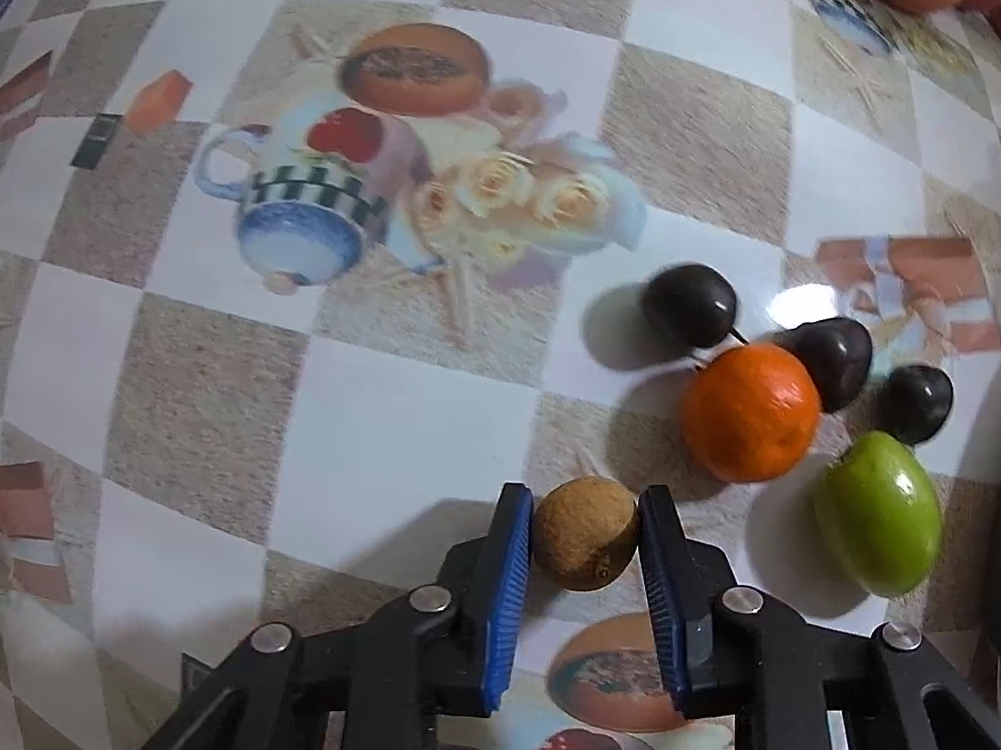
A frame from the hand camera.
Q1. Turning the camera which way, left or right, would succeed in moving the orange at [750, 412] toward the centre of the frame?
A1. Right

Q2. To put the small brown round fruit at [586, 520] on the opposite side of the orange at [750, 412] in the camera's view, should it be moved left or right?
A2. Right

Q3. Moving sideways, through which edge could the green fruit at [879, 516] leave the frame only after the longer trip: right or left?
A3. Left

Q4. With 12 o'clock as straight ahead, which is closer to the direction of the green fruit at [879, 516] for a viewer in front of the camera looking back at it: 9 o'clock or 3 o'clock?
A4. 9 o'clock

